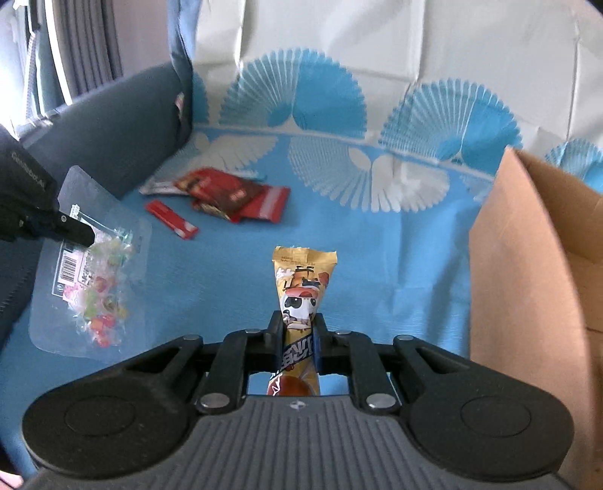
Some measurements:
Estimate the distance between the camera and the grey cushion located at (113,143).
=> In camera coordinates, the grey cushion located at (113,143) has a depth of 0.35 meters.
Estimate the distance between the camera and the cardboard box located at (528,264).
=> In camera coordinates, the cardboard box located at (528,264) has a depth of 0.16 meters.
Estimate the distance between the camera and the yellow cartoon-printed snack packet located at (303,281).
=> In camera coordinates, the yellow cartoon-printed snack packet located at (303,281) has a depth of 0.14 meters.
Estimate the distance between the camera and the point at (470,443).
=> In camera coordinates, the point at (470,443) has a depth of 0.04 meters.
Estimate the distance between the camera and the blue patterned cloth located at (377,256).
=> In camera coordinates, the blue patterned cloth located at (377,256) has a depth of 0.30 meters.
Estimate the distance between the camera and the point at (378,32).
=> In camera coordinates, the point at (378,32) has a depth of 0.35 meters.
